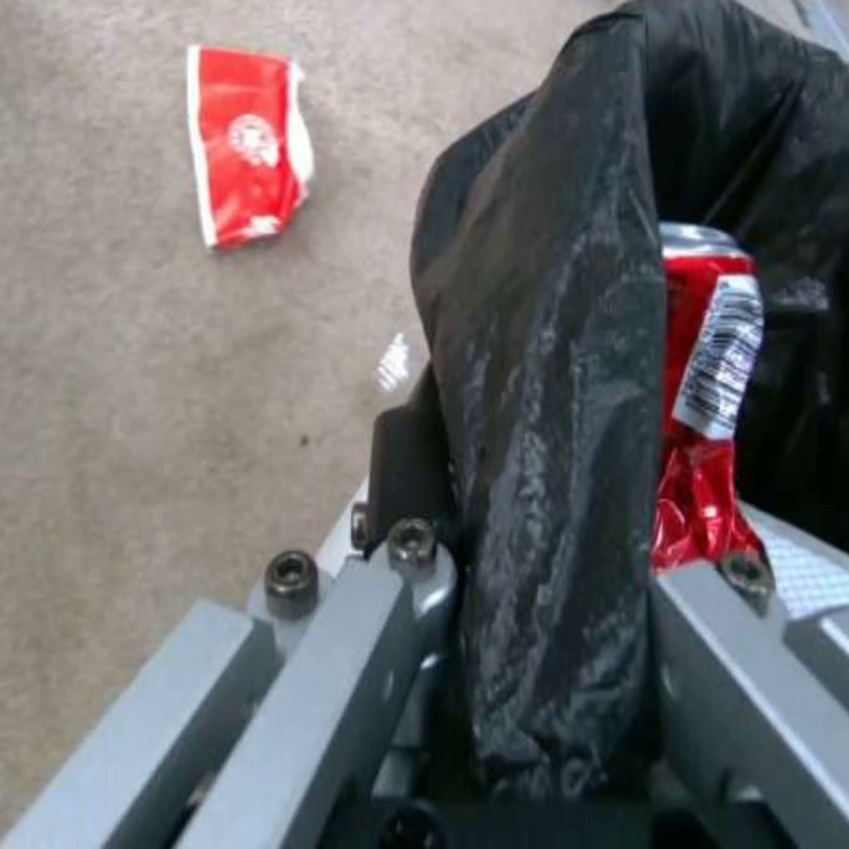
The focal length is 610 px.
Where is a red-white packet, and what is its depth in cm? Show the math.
Pixel: (250, 142)
Edges: (191, 149), (309, 135)
Span in the image = sqrt((309 - 191)^2 + (149 - 135)^2) = 119 px
Real span ≈ 9.8 cm
Depth = focal length * real span / span in the image = 610 * 9.8 / 119 = 50.2 cm
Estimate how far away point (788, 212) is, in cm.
17.9
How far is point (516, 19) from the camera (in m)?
0.888
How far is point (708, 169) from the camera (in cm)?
16.1
